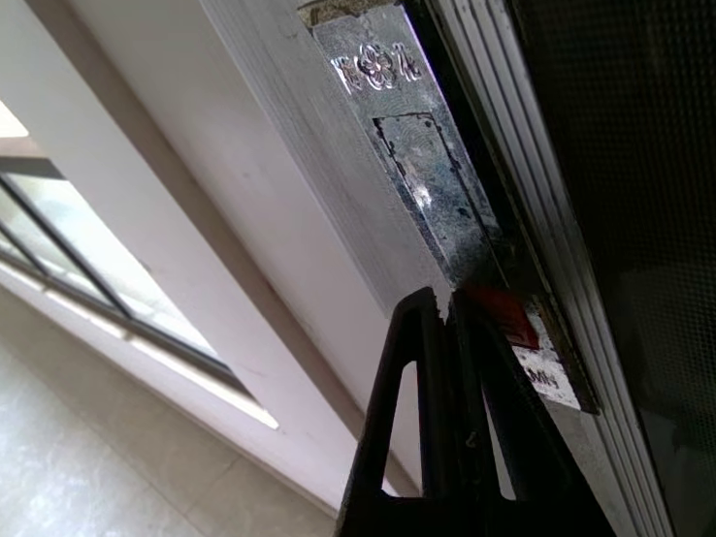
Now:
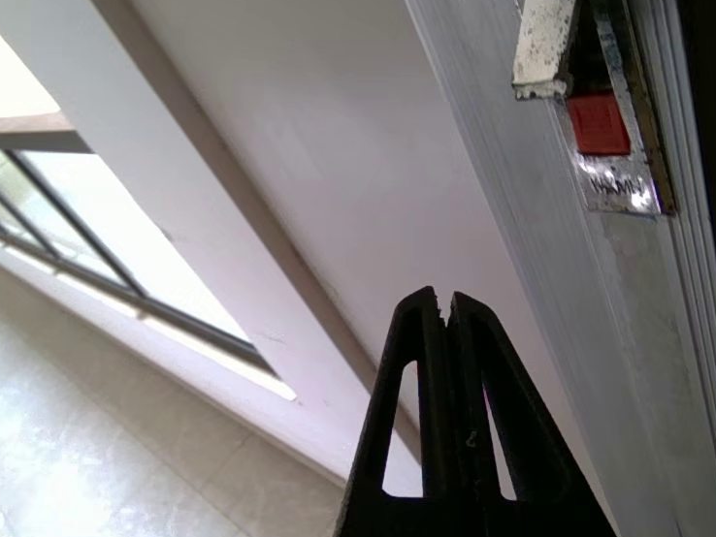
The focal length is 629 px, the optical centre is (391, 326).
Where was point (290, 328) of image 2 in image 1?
[268, 362]
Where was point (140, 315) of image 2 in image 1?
[126, 336]
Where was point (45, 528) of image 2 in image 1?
out of view
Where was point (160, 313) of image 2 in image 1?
[146, 334]
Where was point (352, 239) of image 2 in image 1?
[324, 282]
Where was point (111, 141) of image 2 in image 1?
[82, 171]
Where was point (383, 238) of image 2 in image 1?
[354, 283]
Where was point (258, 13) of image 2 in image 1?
[218, 56]
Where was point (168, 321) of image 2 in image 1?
[153, 343]
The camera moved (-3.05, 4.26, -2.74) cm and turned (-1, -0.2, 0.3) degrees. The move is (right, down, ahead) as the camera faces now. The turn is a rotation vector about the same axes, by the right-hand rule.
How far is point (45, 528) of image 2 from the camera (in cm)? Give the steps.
In image 1: out of view, so can't triangulate
Estimated depth ~ 255.0 cm
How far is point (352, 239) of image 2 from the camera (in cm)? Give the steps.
In image 1: (324, 282)
Lens distortion: small
With the camera's turn undone = (324, 282) rotated by (1, 0.2, -0.3) degrees = (326, 271)
Disparity in y = 271 - 239 = 32 px
Pixels from centre = 271 - 326 = -55 px
Depth = (focal length * move down - pixels from centre * move ahead) / disparity = (629 * 4.26 - (-55) * (-2.74)) / 32 = (2679.54 - 150.7) / 32 = 2528.84 / 32 = 79.0 cm
